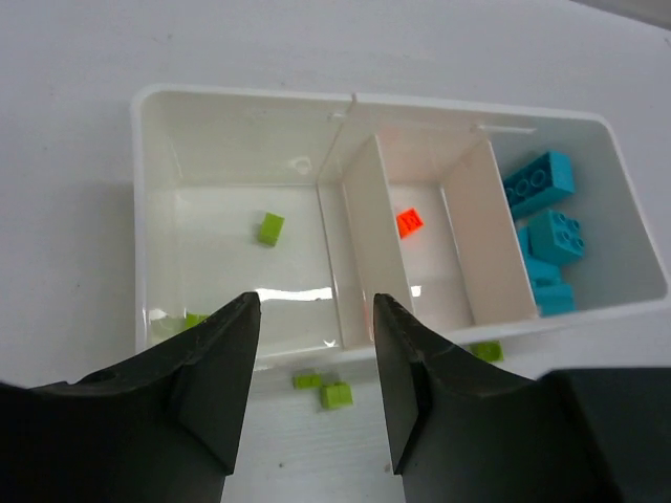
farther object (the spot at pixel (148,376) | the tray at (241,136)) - The tray at (241,136).
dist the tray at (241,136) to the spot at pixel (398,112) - 0.094 m.
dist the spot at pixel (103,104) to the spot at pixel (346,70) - 0.194 m.
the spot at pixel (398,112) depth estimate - 0.243 m.
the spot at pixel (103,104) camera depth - 0.281 m.
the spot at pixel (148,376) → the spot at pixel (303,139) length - 0.203 m.
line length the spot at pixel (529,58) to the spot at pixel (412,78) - 0.161 m.
